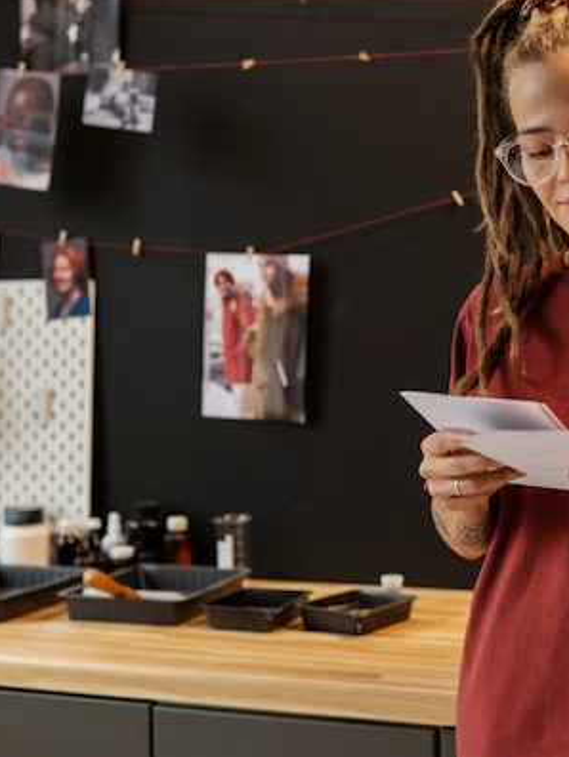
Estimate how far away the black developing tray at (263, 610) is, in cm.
214.6
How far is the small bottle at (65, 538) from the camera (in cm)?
253.7
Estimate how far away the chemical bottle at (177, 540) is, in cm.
251.8
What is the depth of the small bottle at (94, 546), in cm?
253.5
